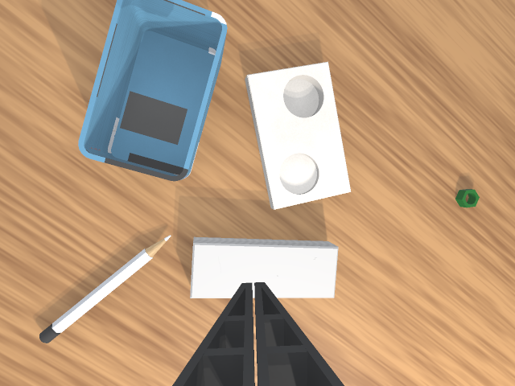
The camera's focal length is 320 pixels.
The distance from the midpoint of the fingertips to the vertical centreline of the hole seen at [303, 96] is 10.5cm.
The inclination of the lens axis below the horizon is 79 degrees.
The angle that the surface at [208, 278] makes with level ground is 0 degrees.
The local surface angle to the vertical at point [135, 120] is 90 degrees.
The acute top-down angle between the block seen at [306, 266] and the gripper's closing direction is 5 degrees.
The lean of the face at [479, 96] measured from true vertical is 90 degrees.
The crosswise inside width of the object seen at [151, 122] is 4.7cm.
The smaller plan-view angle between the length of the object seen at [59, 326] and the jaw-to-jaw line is 37 degrees.
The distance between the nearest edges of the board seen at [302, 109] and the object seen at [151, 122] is 1.7cm.
